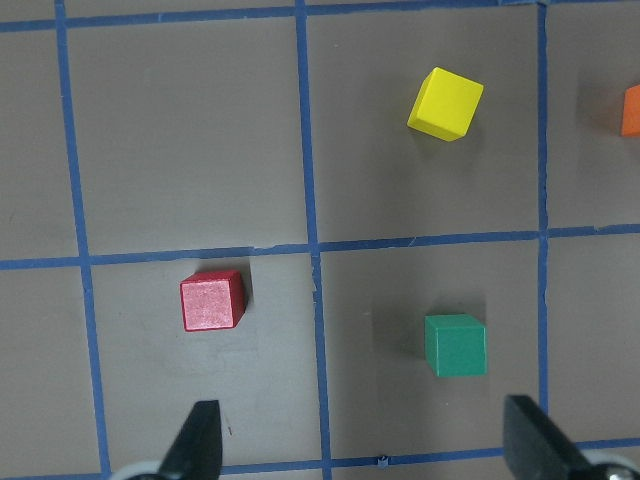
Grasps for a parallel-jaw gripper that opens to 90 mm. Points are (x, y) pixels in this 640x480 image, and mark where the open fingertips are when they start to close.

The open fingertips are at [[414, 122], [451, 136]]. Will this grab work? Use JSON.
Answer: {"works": false, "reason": "too_narrow"}

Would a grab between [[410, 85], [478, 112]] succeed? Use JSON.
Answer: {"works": true}

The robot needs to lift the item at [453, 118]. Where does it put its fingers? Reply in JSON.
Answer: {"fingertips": [[407, 94], [473, 121]]}

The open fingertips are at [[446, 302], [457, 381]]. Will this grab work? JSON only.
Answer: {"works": true}

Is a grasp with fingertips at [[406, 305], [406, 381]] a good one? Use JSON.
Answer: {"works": false, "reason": "misses"}

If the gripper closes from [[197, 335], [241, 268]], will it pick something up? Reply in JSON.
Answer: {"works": true}

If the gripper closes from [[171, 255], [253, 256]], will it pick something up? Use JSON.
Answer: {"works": false, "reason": "misses"}

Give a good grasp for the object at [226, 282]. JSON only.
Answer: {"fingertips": [[211, 263], [216, 333]]}

